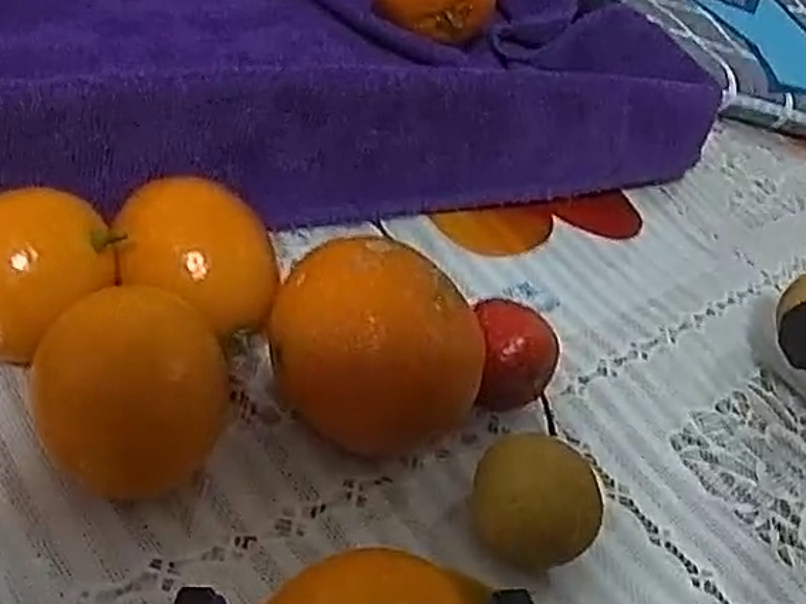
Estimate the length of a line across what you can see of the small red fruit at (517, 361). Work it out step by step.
Actual size ≈ 2.2 cm
Edges: (515, 302), (519, 409)
Apparent size = √((519 − 515)² + (409 − 302)²) = 107 px
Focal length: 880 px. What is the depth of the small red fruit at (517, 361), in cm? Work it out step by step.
Depth = focal length × actual size ÷ apparent size = 880 × 2.2 ÷ 107 = 18.1 cm
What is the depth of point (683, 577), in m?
0.17
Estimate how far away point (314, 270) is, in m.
0.15
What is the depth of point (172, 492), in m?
0.15
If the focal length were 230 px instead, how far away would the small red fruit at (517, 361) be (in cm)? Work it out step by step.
Depth = focal length × actual size ÷ apparent size = 230 × 2.2 ÷ 107 = 4.7 cm
